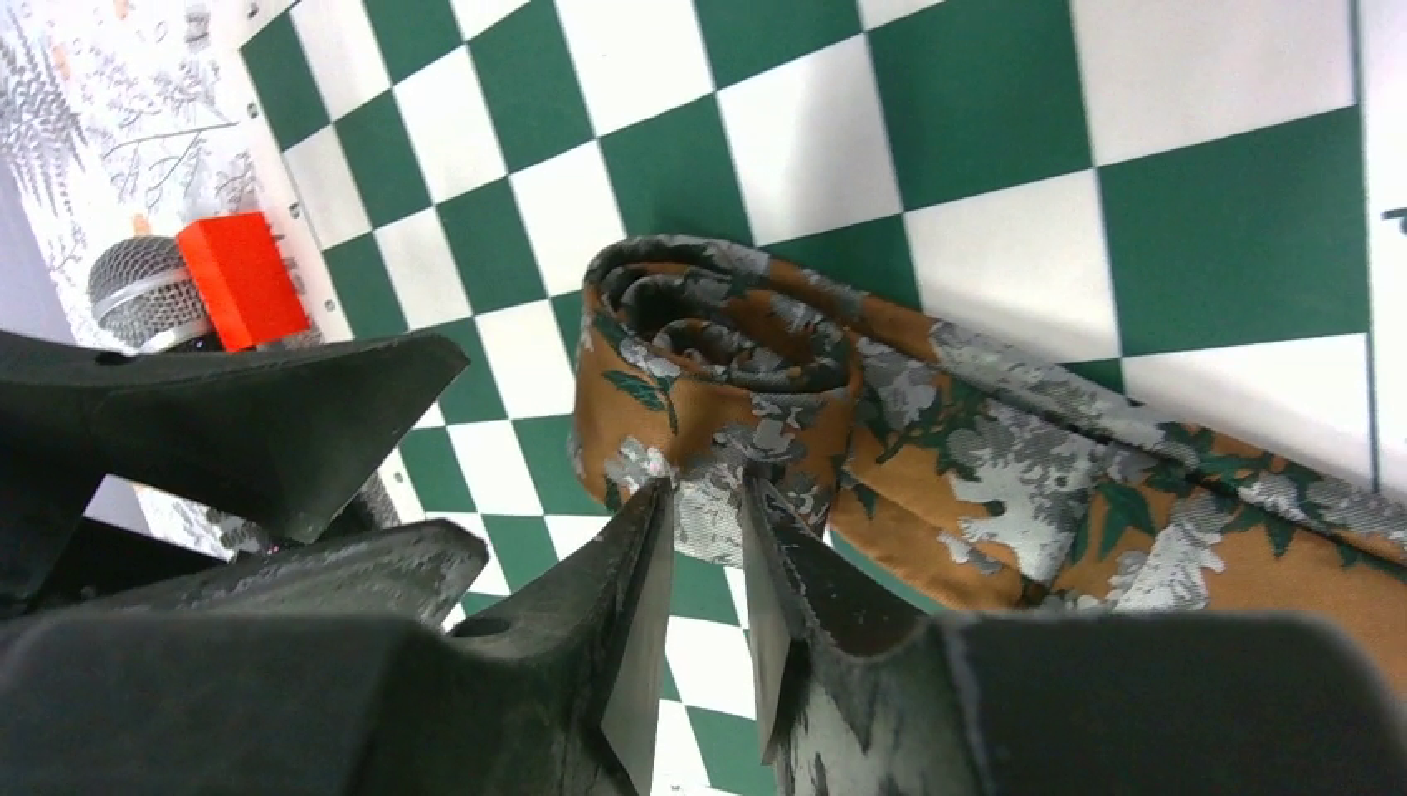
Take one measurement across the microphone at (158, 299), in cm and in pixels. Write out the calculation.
Physical span ≈ 3.9 cm
Edges: (99, 324), (194, 285)
Span in pixels = √((194 − 99)² + (324 − 285)²) = 103 px
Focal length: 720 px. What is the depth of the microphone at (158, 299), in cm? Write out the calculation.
Depth = focal length × physical span ÷ span in pixels = 720 × 3.9 ÷ 103 = 27.3 cm
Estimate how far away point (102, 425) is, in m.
0.165
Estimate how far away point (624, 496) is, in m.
0.164
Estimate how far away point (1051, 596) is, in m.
0.144
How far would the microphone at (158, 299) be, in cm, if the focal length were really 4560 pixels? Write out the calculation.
Depth = focal length × physical span ÷ span in pixels = 4560 × 3.9 ÷ 103 = 172.7 cm
